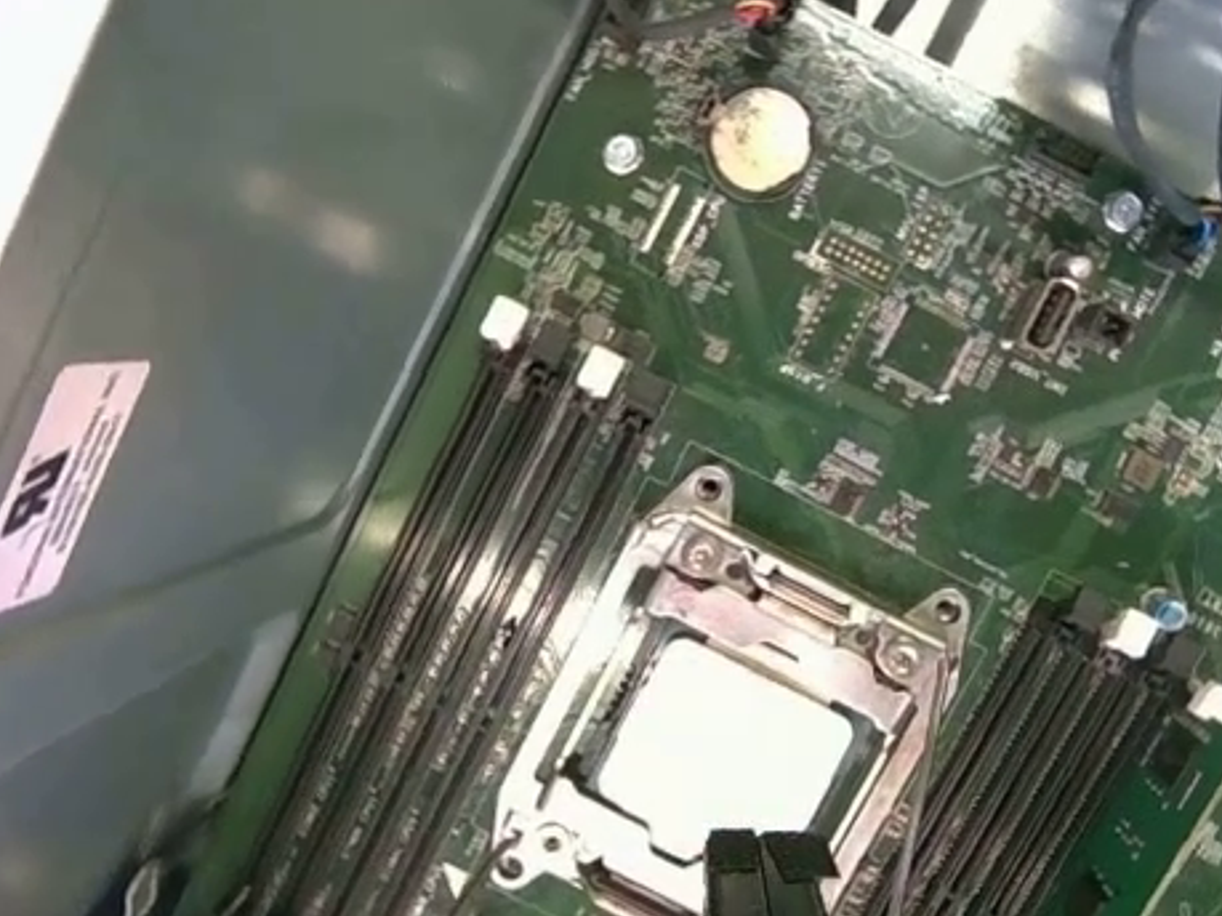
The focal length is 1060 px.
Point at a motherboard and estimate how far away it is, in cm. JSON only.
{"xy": [866, 485], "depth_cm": 22.0}
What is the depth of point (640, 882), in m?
0.22
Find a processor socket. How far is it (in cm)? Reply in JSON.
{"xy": [736, 690], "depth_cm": 21.7}
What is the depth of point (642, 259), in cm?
21.6
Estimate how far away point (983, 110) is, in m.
0.21
